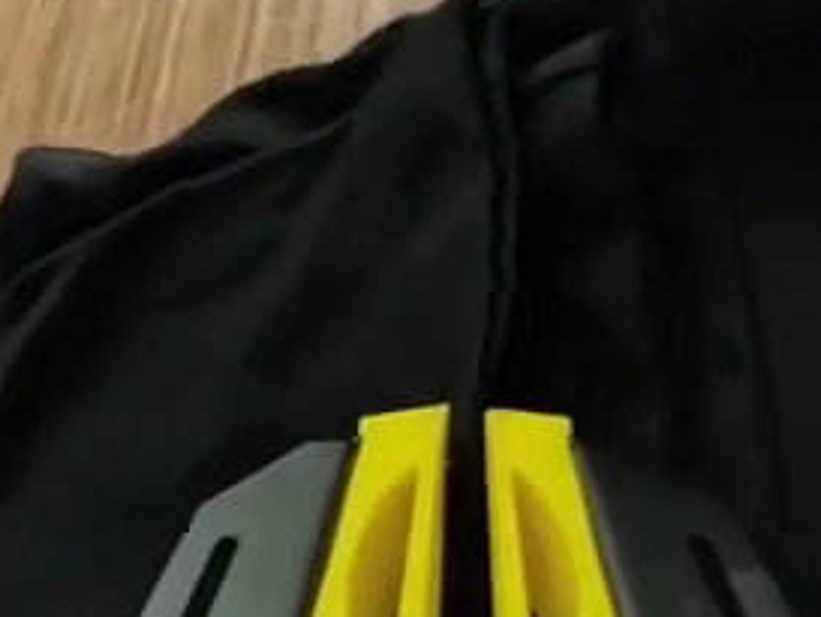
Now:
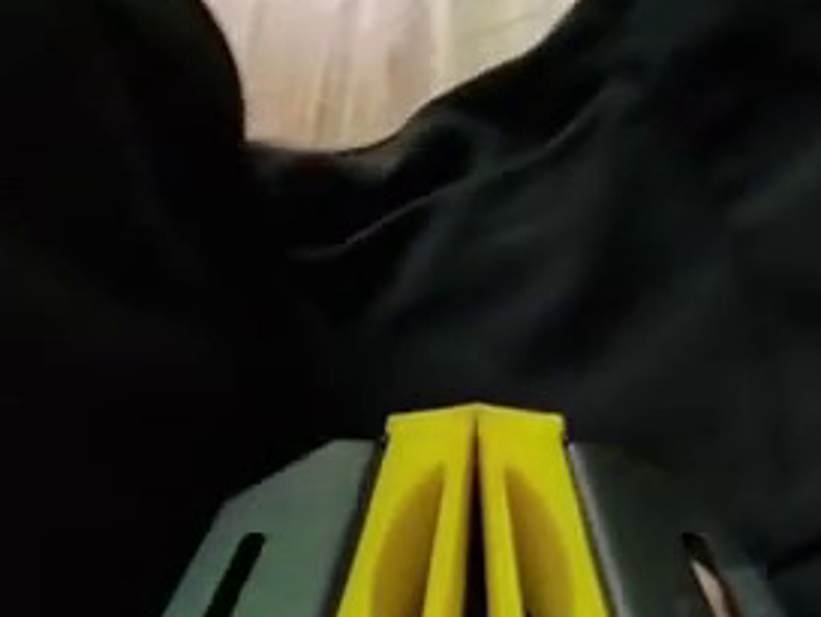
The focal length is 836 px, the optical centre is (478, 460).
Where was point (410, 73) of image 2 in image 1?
[222, 42]
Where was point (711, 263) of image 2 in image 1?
[427, 368]
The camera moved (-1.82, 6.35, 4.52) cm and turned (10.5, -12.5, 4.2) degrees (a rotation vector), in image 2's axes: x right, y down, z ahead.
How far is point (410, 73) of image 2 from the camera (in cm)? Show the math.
Same point in image 1: (222, 42)
Lens distortion: too large to triangulate
Estimated depth ≈ 39.5 cm
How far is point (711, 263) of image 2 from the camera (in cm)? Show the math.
Same point in image 1: (427, 368)
Lens distortion: too large to triangulate
Estimated depth ≈ 19.2 cm
